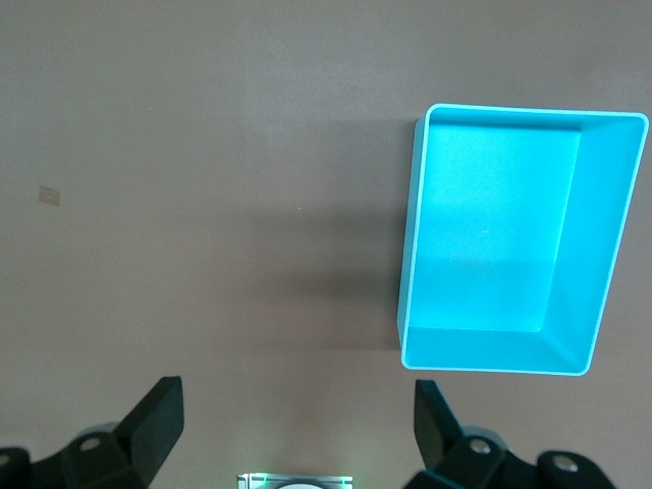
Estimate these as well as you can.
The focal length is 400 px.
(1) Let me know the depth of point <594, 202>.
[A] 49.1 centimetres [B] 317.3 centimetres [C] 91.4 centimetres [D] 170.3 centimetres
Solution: A
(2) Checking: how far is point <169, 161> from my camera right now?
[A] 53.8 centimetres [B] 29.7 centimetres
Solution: A
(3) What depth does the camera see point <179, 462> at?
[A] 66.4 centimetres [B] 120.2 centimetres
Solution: A
